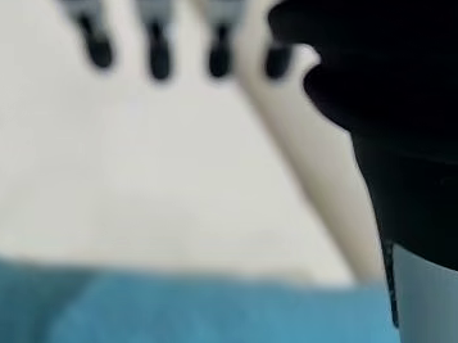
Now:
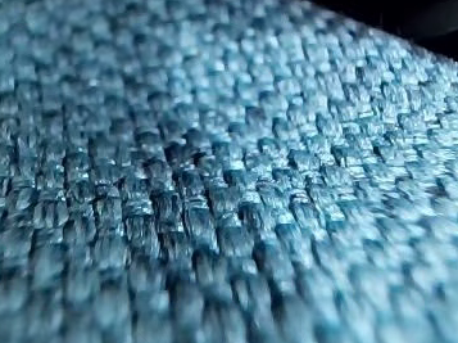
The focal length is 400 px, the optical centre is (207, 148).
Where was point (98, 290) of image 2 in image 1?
out of view
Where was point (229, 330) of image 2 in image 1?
out of view
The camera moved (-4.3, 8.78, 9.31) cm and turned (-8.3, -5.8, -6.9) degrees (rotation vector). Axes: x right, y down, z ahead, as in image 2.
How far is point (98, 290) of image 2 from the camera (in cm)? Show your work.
Match in image 1: out of view, so can't triangulate
Depth ≈ 4.4 cm
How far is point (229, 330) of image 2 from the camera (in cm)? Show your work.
Match in image 1: out of view, so can't triangulate
Depth ≈ 4.4 cm
